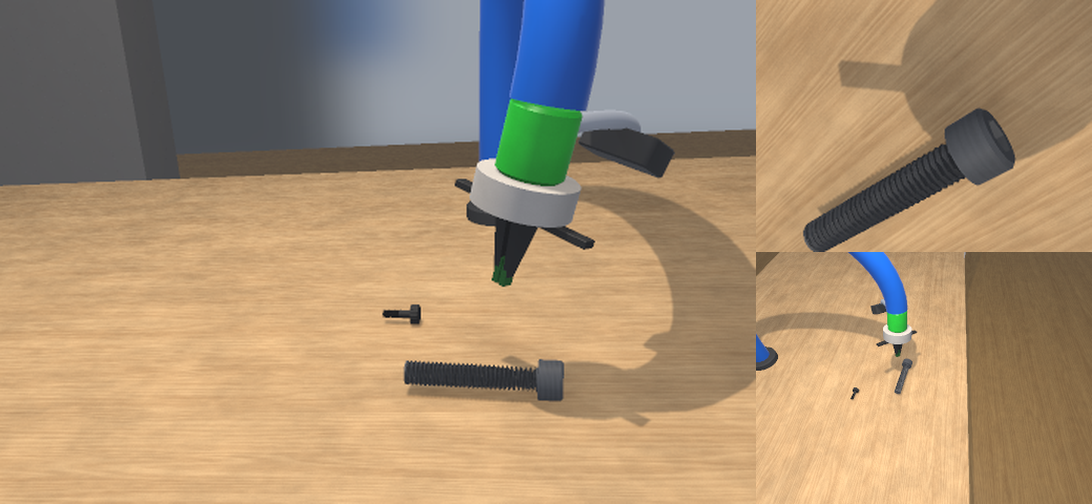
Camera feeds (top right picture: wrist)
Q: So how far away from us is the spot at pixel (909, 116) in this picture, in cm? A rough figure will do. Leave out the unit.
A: 19
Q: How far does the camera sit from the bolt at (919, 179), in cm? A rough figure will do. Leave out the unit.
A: 18
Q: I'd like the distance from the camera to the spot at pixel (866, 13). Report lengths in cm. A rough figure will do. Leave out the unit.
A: 17
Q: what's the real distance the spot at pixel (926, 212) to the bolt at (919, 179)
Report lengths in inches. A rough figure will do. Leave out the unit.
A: 2
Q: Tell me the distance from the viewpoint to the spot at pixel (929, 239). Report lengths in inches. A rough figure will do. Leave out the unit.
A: 9
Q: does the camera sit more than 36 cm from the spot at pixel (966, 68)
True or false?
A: False.
